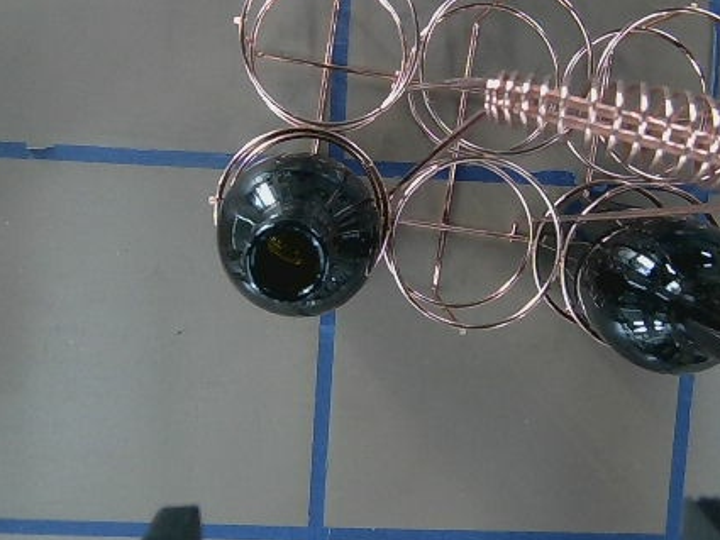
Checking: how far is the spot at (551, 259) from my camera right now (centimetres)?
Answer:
about 48.6 cm
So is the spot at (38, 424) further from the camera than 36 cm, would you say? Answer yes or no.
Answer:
yes
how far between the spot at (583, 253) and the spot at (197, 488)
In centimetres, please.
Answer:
about 28.7 cm
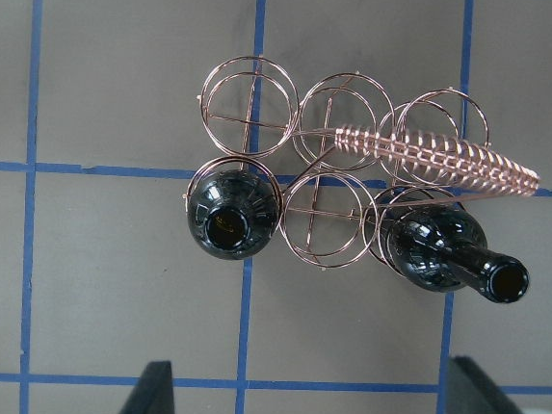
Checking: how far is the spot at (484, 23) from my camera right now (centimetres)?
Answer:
about 50.1 cm
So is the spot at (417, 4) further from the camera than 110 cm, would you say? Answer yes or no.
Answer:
no
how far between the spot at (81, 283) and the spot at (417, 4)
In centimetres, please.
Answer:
about 49.0 cm
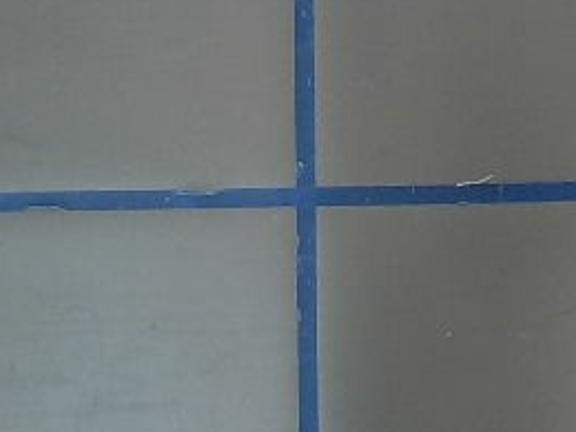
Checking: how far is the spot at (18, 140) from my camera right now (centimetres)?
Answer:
about 52.0 cm
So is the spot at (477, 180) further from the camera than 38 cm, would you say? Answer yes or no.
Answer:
yes
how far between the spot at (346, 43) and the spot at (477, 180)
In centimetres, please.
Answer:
about 9.5 cm
